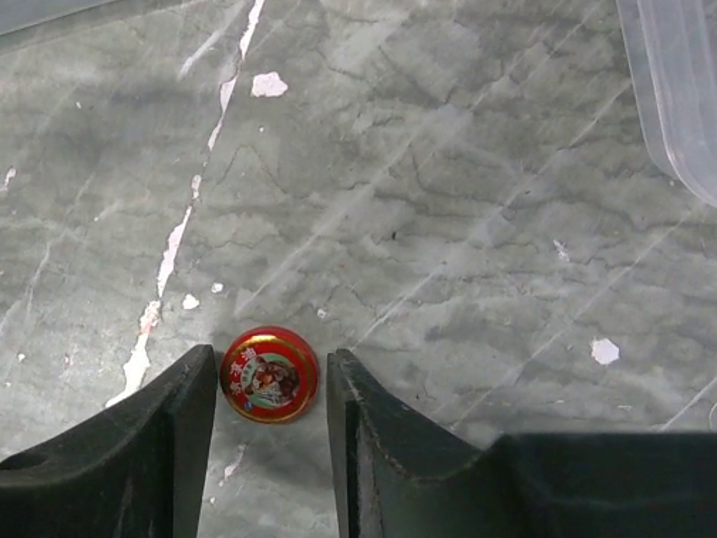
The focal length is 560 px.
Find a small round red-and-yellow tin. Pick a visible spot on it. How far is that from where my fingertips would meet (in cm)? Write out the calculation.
Where the fingertips would meet: at (280, 355), depth ≈ 14.9 cm
Small round red-and-yellow tin: at (271, 370), depth ≈ 14.7 cm
Ahead = object depth − fingertip depth = 14.7 − 14.9 = -0.2 cm
Right of the fingertips ≈ -0.3 cm
Down from the fingertips ≈ 0.4 cm
Straight-line distance = √(ahead² + right² + down²) = √((-0.2)² + (-0.3)² + 0.4²) = 0.5 cm
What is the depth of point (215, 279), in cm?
15.1
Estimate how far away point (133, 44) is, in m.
0.141
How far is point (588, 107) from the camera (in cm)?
13.7
